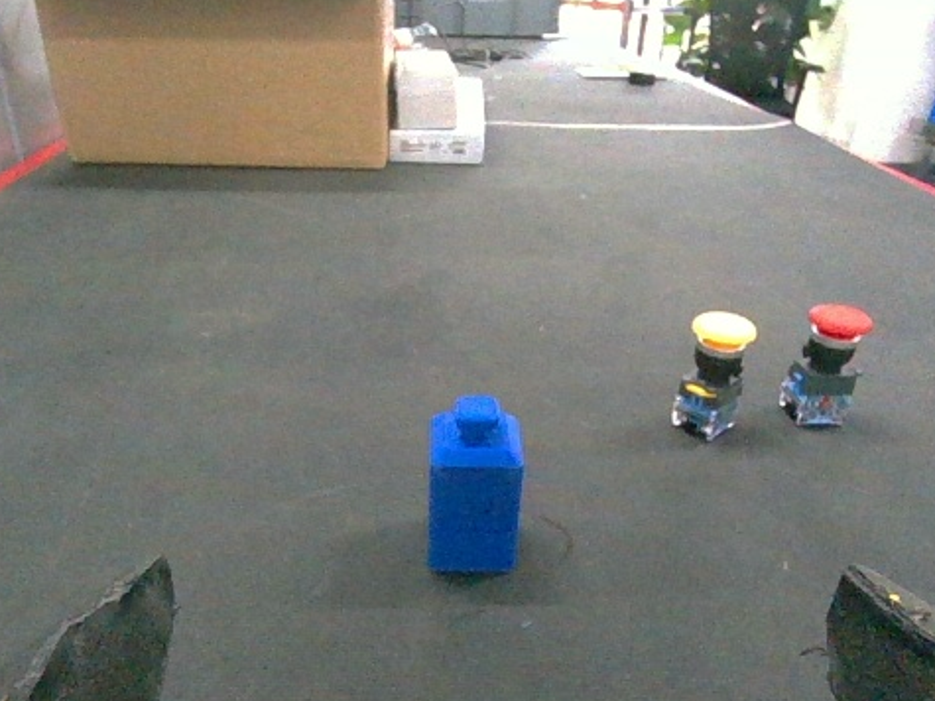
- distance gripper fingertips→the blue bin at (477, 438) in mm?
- 295 mm
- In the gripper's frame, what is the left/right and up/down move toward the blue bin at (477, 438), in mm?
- right: 16 mm / down: 137 mm
